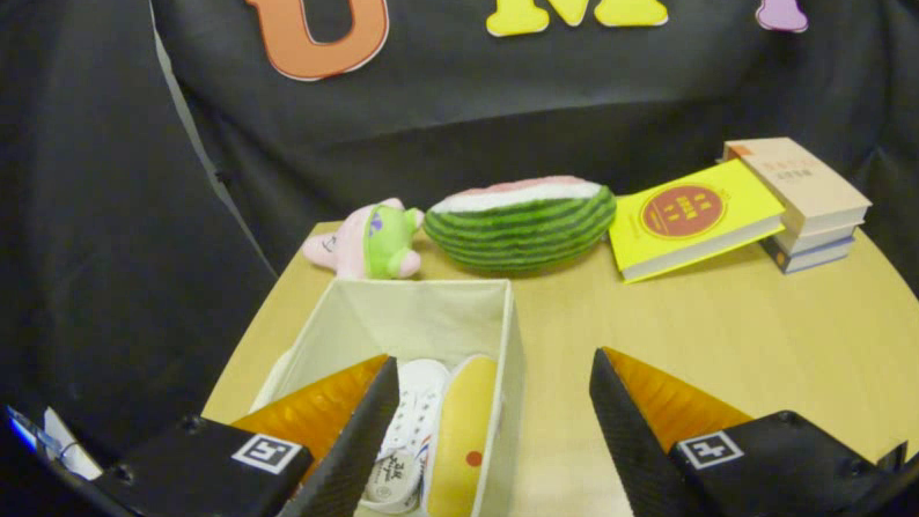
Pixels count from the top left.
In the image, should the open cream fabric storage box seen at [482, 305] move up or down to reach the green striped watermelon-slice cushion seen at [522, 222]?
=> up
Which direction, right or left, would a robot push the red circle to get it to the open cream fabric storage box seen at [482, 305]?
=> left
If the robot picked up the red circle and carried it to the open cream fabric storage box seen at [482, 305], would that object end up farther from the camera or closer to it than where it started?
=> closer
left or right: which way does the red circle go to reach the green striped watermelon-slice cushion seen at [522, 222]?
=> left
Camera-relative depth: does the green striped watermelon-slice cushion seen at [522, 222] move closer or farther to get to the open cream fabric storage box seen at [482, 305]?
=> closer
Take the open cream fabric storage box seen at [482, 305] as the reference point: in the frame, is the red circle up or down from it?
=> up
